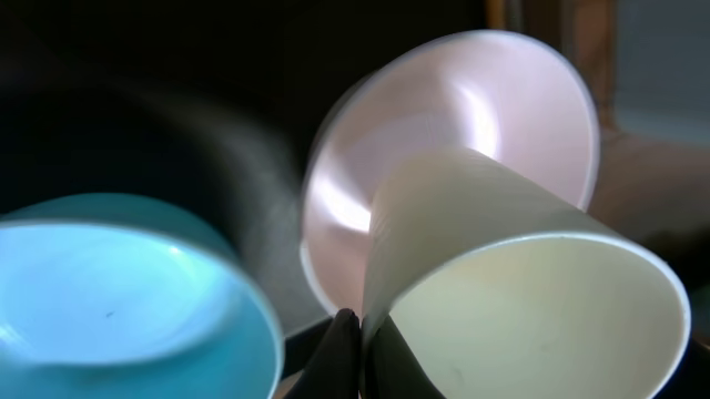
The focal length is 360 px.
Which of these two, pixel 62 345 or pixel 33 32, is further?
pixel 62 345

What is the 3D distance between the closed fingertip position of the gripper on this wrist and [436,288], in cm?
6.0

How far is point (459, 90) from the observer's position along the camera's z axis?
5.79 inches

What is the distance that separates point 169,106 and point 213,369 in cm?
11.4

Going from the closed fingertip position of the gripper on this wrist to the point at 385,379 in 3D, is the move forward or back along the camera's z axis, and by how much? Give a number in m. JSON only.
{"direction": "back", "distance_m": 0.037}

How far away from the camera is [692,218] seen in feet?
0.876

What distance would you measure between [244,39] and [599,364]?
0.159 meters

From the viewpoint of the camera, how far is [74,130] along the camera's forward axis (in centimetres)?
12.1

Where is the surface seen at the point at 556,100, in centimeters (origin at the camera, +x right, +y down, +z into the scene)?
(7.2, -3.6, 13.0)

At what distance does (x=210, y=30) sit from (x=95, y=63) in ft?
0.123

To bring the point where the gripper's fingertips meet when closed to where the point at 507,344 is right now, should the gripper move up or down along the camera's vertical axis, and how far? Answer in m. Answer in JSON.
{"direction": "down", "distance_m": 0.018}

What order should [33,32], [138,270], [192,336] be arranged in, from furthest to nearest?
1. [192,336]
2. [138,270]
3. [33,32]

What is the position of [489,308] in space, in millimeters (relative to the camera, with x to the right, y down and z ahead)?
(51, 42, 138)

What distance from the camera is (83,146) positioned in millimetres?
123

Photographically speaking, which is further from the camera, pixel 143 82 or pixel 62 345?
pixel 62 345

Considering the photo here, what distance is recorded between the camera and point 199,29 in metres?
0.120

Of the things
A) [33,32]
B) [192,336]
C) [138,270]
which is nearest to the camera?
[33,32]

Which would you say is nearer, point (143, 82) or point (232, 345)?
point (143, 82)

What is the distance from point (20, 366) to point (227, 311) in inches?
3.09

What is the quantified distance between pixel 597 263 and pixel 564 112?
0.183 feet

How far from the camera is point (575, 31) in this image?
0.554 feet

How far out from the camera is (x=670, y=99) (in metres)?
0.172

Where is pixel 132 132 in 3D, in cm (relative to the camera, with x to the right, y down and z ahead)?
(-8.0, -2.4, 12.6)

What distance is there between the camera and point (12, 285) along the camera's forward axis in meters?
0.131

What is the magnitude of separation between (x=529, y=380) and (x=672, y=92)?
6.08 inches

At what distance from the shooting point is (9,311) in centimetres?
13.4

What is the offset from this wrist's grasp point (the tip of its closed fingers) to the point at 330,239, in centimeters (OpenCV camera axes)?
(-1.2, -1.5, 7.2)
